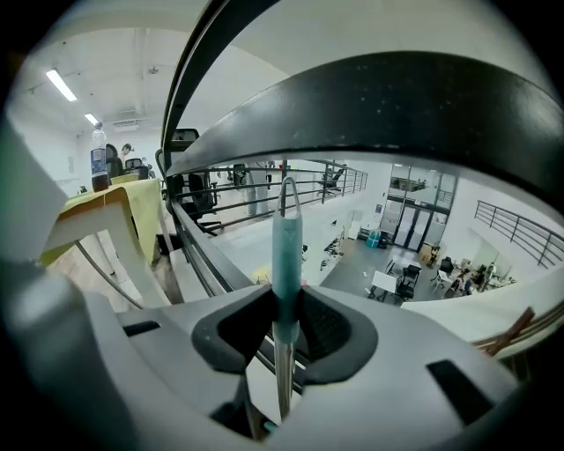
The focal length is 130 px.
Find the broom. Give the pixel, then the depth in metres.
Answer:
(286, 256), 0.086 metres

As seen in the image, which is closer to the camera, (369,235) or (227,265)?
(227,265)

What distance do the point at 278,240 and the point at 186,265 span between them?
114.8 cm

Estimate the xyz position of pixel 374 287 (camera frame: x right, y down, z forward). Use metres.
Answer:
(2.805, 2.102, 3.455)

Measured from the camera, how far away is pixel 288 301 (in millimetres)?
91

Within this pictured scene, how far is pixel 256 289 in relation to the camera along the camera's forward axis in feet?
0.307

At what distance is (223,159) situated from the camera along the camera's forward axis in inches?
3.00

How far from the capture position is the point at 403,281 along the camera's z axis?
10.165ft

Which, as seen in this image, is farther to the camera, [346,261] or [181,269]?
[346,261]

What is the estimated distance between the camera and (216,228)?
1.370 meters

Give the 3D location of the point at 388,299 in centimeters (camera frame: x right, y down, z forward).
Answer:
(313.8, 237.9, 307.7)

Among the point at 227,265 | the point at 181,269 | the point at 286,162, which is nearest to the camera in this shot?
the point at 227,265

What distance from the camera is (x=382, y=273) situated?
338.7cm

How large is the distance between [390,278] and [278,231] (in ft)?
15.545

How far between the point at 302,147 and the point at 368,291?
483.6 centimetres

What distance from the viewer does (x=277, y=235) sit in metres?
0.087

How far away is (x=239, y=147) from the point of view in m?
0.062

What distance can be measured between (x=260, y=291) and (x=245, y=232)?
4.635ft
